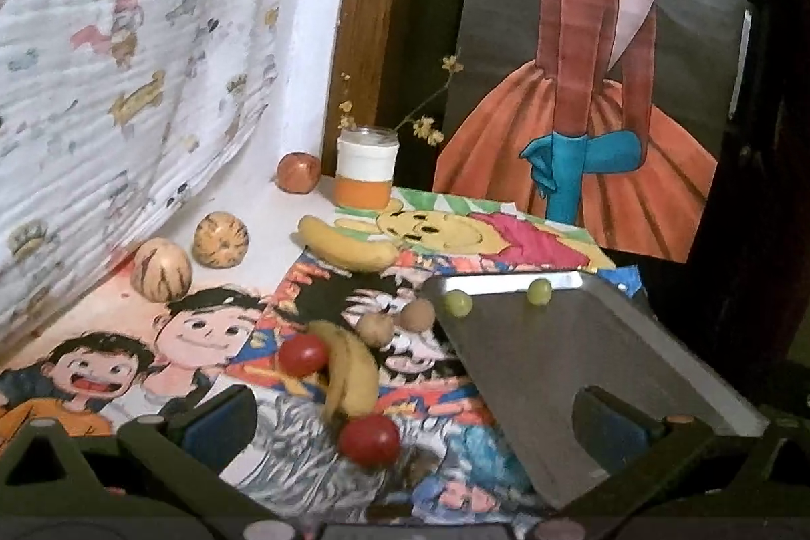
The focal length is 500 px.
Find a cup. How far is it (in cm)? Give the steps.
Position in the image: (367, 151)
Edges: (361, 209), (369, 127)
Apparent span = √((369 - 361)² + (209 - 127)²) = 82 px
Actual span ≈ 11.2 cm
Distance = focal length × actual span / apparent span = 500 × 11.2 / 82 = 68.3 cm
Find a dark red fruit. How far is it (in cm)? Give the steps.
Position in the image: (370, 444)
Edges: (337, 441), (399, 441)
Apparent span = 399 - 337 = 62 px
Actual span ≈ 3.2 cm
Distance = focal length × actual span / apparent span = 500 × 3.2 / 62 = 25.8 cm
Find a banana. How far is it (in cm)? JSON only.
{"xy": [359, 256], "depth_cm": 46.8}
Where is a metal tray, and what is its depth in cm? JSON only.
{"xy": [530, 359], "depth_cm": 37.7}
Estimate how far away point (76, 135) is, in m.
0.255
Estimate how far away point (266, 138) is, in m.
0.683
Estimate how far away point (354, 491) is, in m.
0.231
